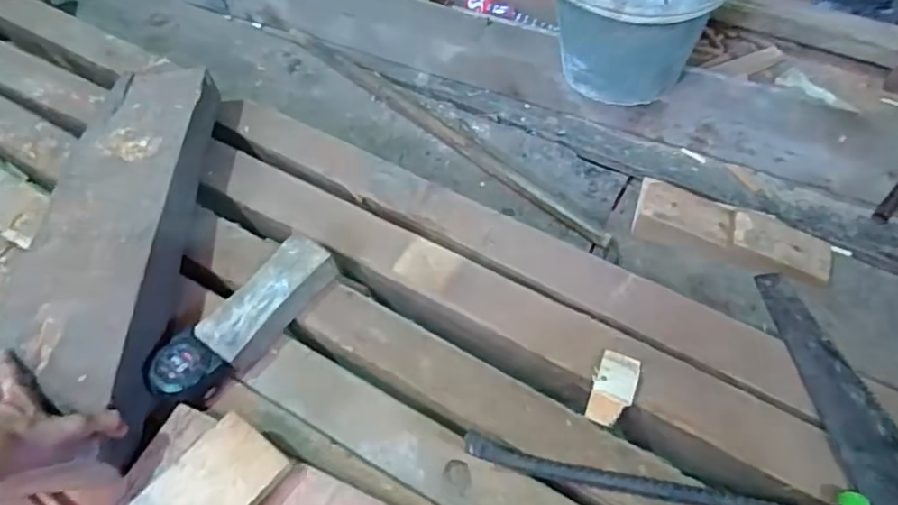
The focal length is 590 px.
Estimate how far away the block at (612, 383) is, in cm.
64.7
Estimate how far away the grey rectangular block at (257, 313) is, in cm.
69.4
